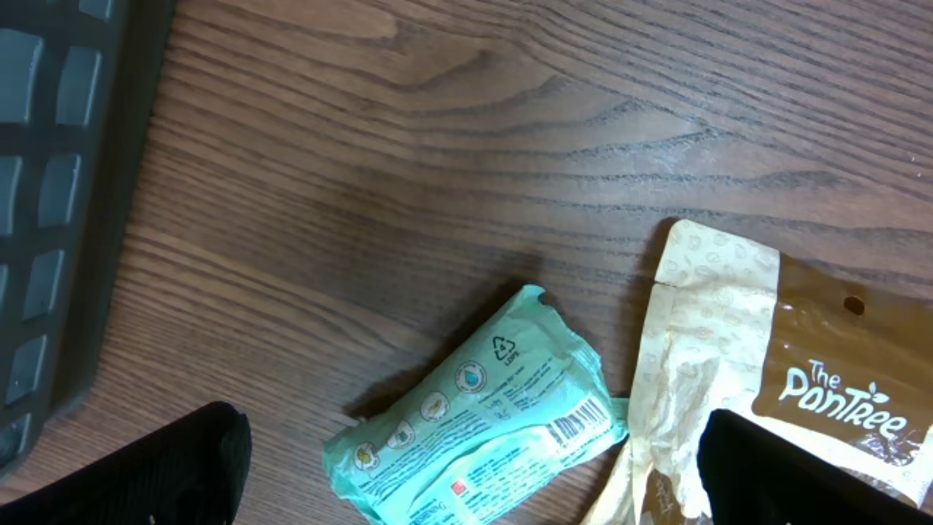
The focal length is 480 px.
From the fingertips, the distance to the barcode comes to 11.7 cm.
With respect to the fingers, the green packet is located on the right.
